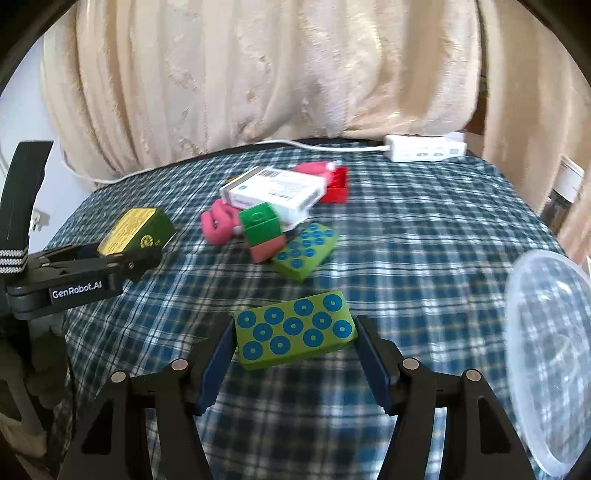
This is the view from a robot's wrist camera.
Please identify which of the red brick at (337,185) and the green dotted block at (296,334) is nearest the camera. The green dotted block.
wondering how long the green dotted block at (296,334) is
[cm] 5.9 centimeters.
